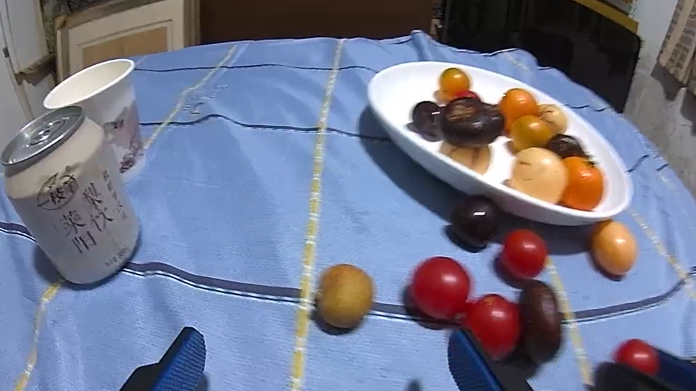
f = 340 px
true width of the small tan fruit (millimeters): 26
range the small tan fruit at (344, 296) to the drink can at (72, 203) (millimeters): 138
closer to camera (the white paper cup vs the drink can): drink can
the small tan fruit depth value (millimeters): 148
